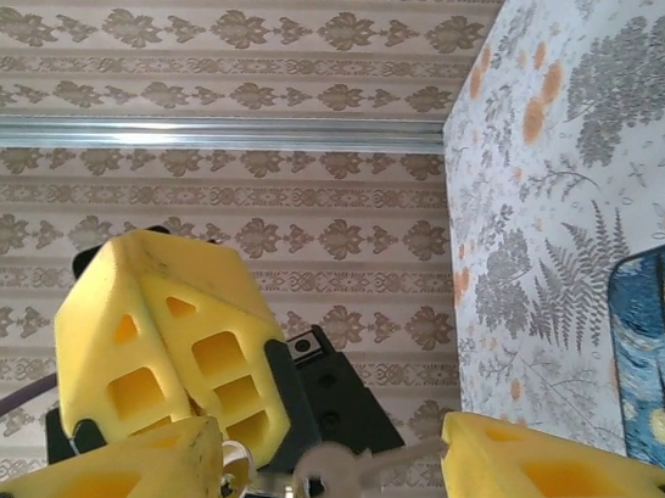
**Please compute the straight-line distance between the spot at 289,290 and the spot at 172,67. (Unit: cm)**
around 36.8 centimetres

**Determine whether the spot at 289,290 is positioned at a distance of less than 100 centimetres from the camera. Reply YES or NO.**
YES

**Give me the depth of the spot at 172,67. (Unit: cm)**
around 66.9 centimetres

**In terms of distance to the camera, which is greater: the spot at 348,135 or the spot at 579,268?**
the spot at 348,135

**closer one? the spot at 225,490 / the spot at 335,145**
the spot at 225,490

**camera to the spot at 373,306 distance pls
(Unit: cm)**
around 74.7 centimetres

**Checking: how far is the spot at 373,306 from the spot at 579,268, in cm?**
around 42.3 centimetres

